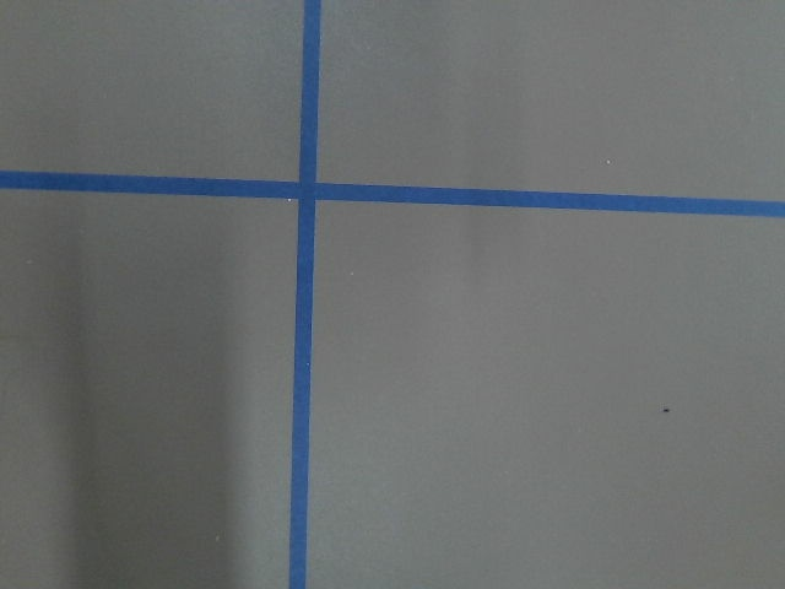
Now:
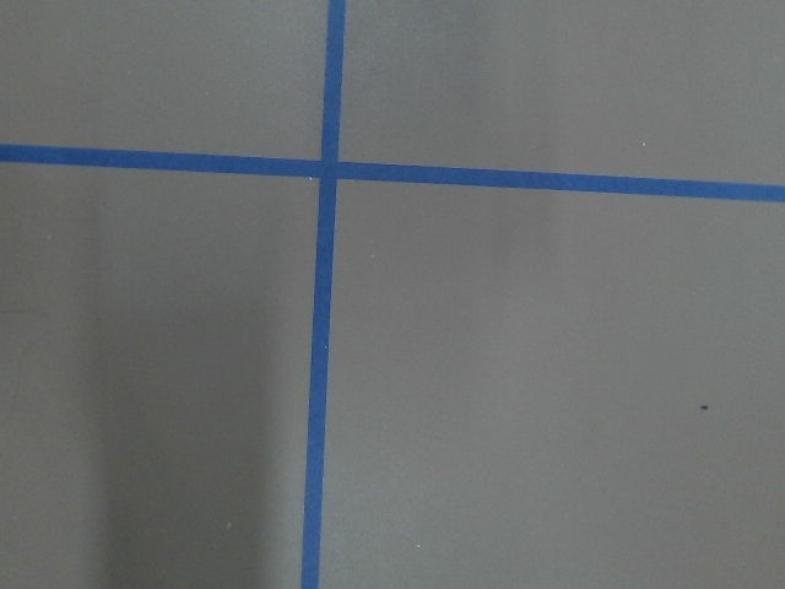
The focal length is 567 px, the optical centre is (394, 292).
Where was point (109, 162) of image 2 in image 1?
[88, 186]
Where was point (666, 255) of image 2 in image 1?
[630, 268]
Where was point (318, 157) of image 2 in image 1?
[296, 179]
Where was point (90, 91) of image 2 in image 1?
[66, 115]
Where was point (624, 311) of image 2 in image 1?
[592, 321]
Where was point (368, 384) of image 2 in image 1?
[350, 398]
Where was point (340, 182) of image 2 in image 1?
[319, 202]
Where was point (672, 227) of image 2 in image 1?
[636, 241]
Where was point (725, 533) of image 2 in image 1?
[687, 527]
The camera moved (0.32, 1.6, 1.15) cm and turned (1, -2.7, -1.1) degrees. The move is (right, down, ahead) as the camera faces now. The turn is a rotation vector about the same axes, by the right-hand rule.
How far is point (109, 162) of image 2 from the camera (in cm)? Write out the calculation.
Match in image 1: (88, 186)
Lens distortion: small
Corrected for the turn = (88, 186) rotated by (-1, 2.7, 1.1) degrees = (124, 193)
Shift in y = 193 − 162 = 31 px
Pixels from centre = 193 − 292 = -99 px
Depth = (focal length × move down − pixels from centre × move ahead) ÷ shift = (567 × 1.6 − (-99) × 1.15) ÷ 31 = (907.2 − (-113.85)) ÷ 31 = 1021.05 ÷ 31 = 32.9 cm
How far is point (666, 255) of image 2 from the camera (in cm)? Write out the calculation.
Match in image 1: (630, 268)
Lens distortion: small
Corrected for the turn = (630, 268) rotated by (-1, 2.7, 1.1) degrees = (662, 282)
Shift in y = 282 − 255 = 27 px
Pixels from centre = 282 − 292 = -10 px
Depth = (focal length × move down − pixels from centre × move ahead) ÷ shift = (567 × 1.6 − (-10) × 1.15) ÷ 27 = (907.2 − (-11.5)) ÷ 27 = 918.7 ÷ 27 = 34.0 cm
